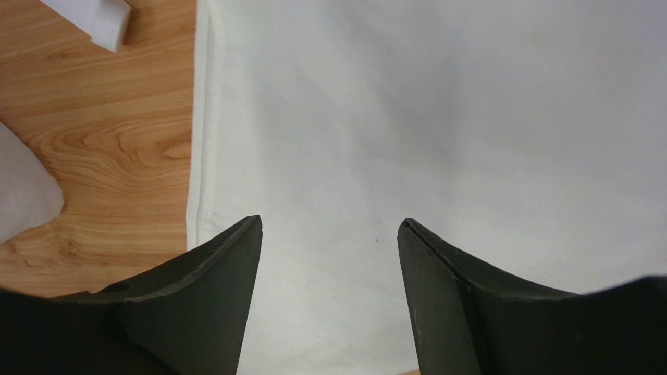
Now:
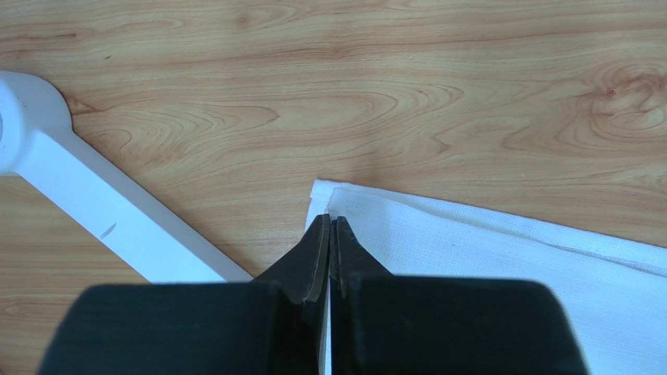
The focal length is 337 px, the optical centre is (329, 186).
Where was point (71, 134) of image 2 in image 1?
out of view
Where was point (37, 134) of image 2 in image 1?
out of view
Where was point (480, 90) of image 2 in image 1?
out of view
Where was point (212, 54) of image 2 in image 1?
out of view
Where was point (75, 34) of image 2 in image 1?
out of view
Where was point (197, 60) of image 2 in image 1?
out of view
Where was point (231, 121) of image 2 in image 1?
out of view
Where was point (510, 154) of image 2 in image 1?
out of view
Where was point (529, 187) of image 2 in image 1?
out of view
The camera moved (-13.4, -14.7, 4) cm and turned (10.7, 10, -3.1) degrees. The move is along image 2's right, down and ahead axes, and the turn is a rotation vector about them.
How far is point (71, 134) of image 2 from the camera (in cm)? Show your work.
In image 1: out of view, so can't triangulate
Depth by eye ≈ 19.2 cm
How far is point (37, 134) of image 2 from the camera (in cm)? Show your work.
In image 1: out of view, so can't triangulate
Depth by eye ≈ 17.6 cm
